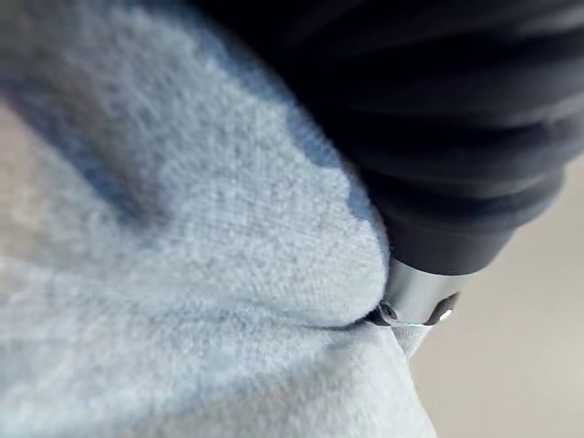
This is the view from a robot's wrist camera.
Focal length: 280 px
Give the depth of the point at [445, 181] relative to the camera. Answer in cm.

7.0

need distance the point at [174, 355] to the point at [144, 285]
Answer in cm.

2.2

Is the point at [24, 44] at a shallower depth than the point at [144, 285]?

Yes.

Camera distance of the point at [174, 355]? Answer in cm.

7.7

